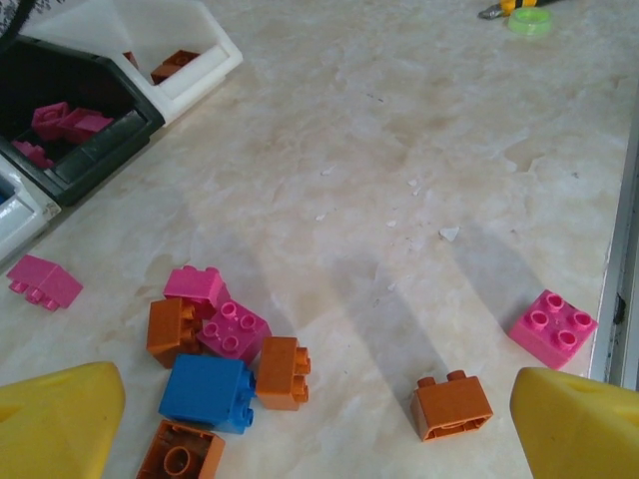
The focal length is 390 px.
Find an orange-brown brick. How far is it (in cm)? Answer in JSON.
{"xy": [285, 361], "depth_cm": 20.8}
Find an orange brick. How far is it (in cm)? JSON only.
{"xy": [174, 323], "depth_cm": 22.9}
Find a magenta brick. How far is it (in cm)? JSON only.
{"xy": [553, 328], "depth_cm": 21.7}
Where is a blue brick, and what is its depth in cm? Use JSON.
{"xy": [210, 391], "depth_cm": 20.2}
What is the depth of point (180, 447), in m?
0.196
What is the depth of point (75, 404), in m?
0.077
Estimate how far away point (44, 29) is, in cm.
40.0
